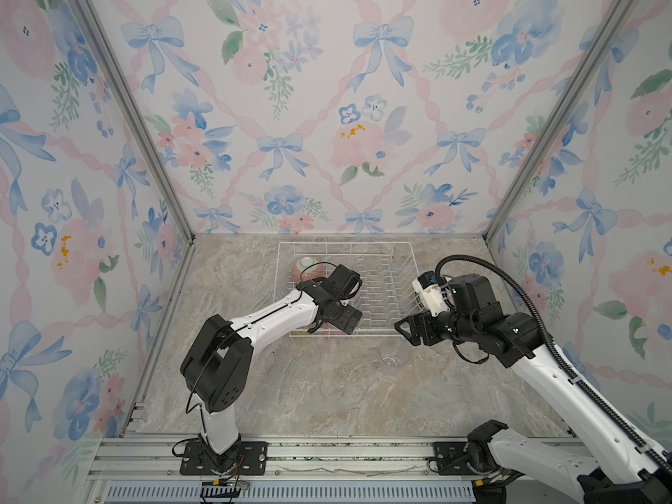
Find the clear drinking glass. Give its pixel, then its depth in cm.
(396, 353), 89.4 cm
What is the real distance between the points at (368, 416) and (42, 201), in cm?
85.8
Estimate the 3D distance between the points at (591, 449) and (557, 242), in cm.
67.6
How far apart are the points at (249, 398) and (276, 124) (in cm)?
78.4
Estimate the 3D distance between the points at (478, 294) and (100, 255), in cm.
84.2
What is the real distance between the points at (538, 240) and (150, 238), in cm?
124.2
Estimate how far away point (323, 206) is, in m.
1.164
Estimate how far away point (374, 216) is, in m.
1.207
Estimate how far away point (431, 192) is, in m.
1.116
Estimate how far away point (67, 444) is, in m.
0.671
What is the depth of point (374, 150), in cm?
100.2
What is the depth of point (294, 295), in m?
0.613
